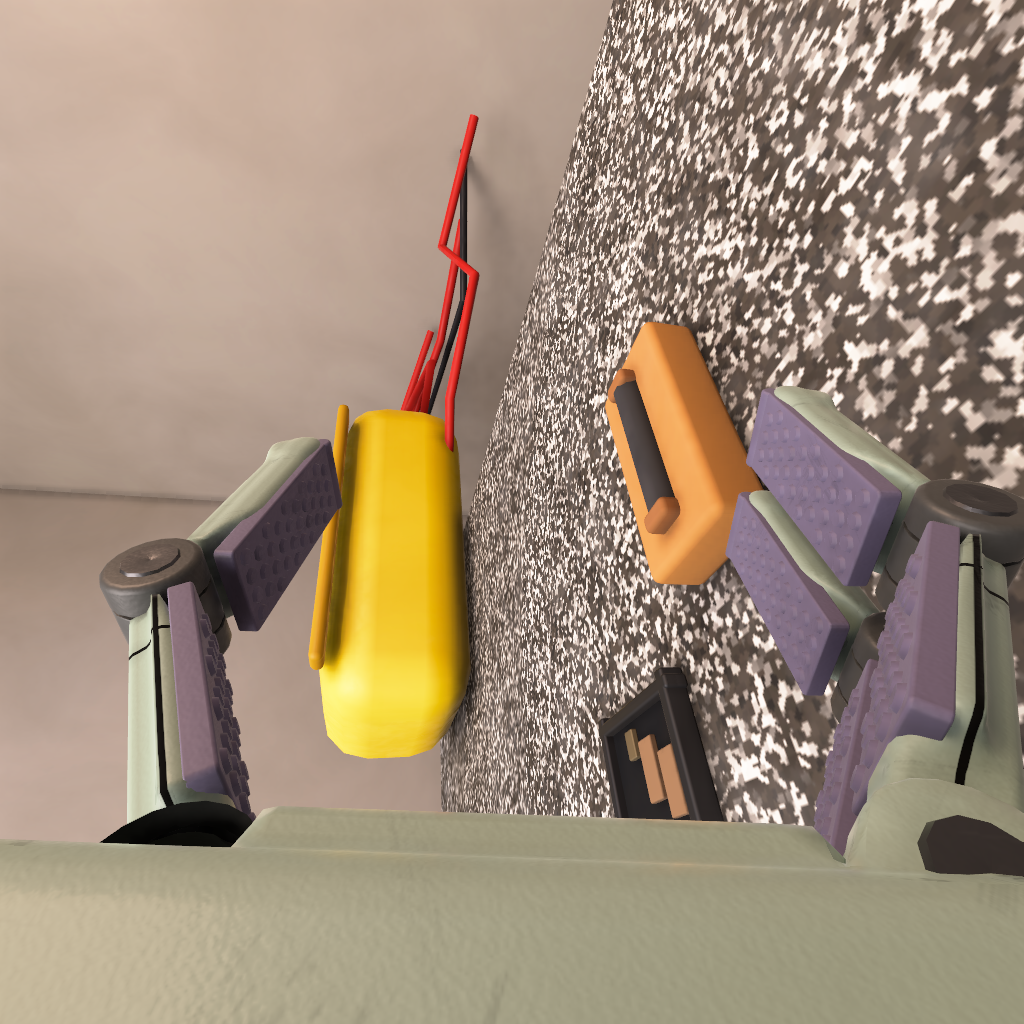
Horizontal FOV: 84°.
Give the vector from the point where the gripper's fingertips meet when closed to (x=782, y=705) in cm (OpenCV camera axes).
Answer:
(10.4, 8.3, 9.9)

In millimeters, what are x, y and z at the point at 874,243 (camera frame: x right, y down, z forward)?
(127, -94, 199)

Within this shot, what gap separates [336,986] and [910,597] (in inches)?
2.66

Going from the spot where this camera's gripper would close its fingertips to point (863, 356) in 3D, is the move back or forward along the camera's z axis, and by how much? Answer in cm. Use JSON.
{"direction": "forward", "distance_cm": 7.0}

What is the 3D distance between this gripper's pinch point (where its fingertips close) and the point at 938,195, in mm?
165

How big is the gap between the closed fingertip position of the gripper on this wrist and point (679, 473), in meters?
0.15

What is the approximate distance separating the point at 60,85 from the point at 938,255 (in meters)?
1.52

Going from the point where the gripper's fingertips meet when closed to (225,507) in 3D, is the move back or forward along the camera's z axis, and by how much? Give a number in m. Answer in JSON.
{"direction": "back", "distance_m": 0.023}

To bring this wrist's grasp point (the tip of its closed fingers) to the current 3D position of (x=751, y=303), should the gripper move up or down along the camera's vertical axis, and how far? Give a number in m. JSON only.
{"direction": "up", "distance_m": 0.093}

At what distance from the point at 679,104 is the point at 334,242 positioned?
121.8 centimetres

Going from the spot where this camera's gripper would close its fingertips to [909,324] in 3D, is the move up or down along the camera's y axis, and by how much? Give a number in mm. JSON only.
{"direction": "up", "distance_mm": 56}

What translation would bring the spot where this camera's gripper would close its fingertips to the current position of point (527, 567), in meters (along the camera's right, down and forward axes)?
(0.011, 0.065, 0.481)

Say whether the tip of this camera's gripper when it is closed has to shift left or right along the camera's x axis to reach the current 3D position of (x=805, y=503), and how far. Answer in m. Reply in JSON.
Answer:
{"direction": "right", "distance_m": 0.049}

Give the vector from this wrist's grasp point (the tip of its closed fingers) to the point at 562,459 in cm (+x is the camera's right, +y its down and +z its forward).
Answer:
(4.1, -4.3, 38.8)

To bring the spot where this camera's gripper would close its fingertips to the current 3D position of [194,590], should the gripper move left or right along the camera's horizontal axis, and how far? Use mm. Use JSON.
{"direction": "left", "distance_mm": 54}

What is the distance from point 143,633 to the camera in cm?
8.3

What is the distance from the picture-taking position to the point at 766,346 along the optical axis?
0.825 ft

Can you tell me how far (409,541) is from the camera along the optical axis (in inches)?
36.32

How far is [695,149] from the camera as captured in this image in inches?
12.63

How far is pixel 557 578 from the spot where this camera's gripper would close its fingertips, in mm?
389
